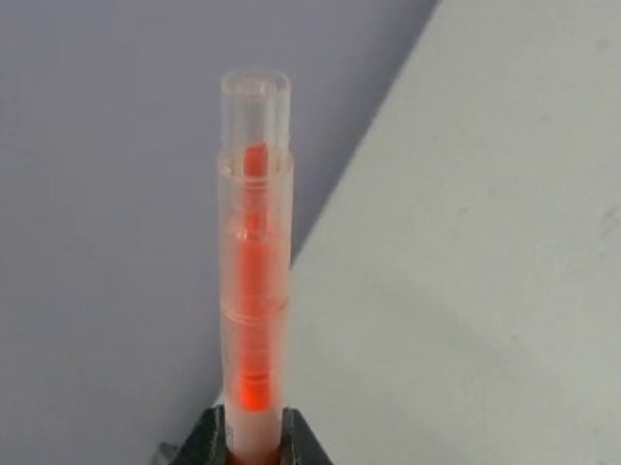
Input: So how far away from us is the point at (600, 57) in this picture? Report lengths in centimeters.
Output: 49.1cm.
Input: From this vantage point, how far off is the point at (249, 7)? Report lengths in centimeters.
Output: 62.6cm.
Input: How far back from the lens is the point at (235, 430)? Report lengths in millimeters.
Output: 110mm.
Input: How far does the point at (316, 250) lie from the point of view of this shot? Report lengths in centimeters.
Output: 65.5cm.
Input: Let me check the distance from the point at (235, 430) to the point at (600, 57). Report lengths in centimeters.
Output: 46.4cm.
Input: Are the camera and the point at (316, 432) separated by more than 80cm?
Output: Nope.
